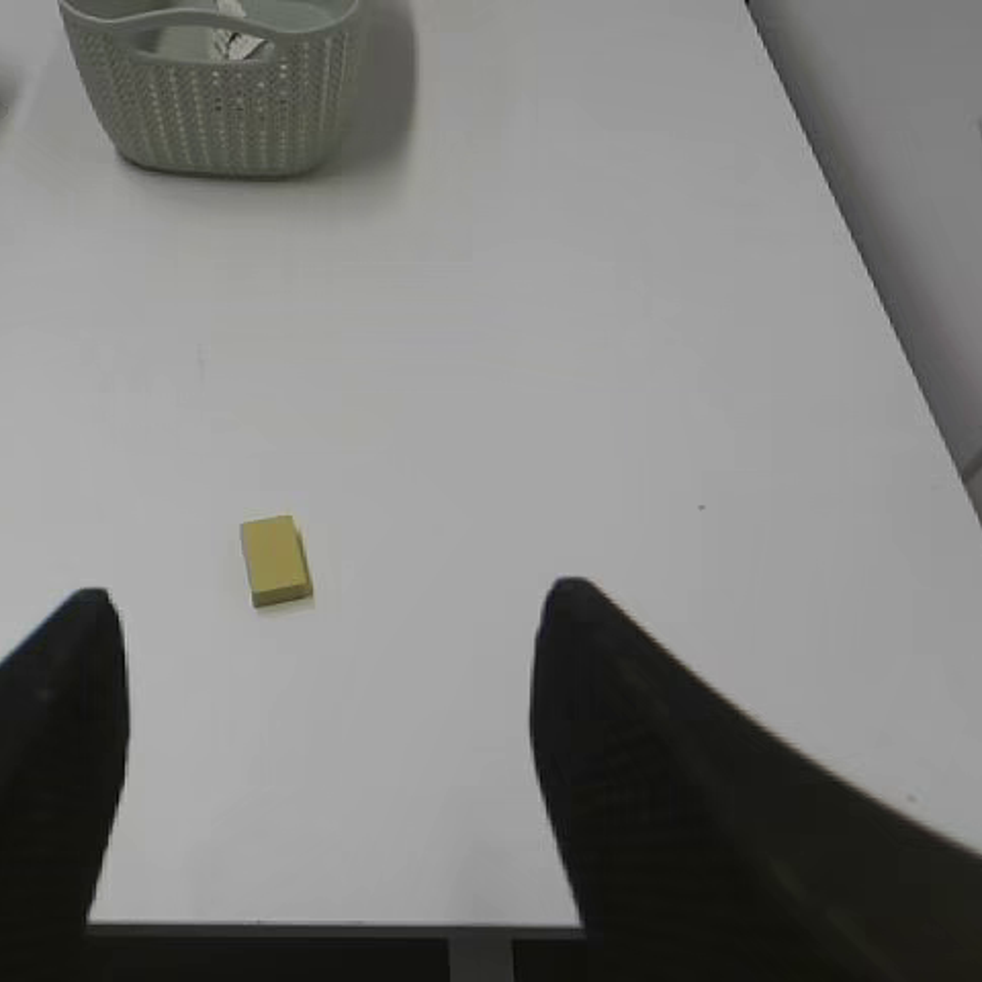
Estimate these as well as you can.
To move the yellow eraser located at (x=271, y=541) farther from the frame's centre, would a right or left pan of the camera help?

right

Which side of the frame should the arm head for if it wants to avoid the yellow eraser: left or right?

right

